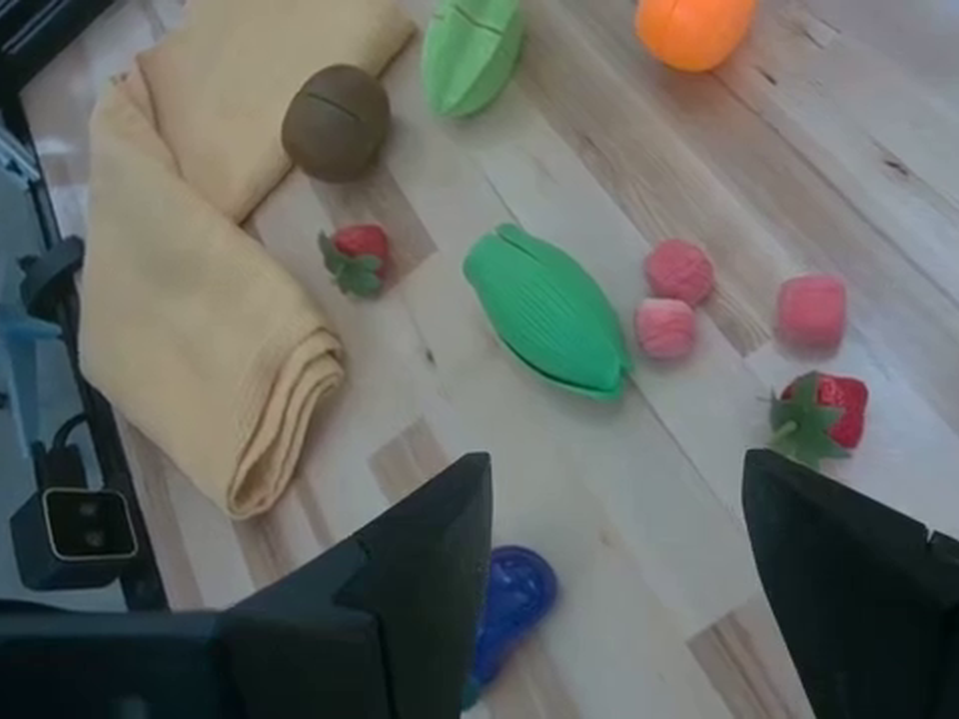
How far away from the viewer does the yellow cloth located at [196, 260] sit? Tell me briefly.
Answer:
15.0 inches or so.
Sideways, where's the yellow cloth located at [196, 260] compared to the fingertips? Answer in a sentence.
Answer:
It comes to 8.8 inches left.
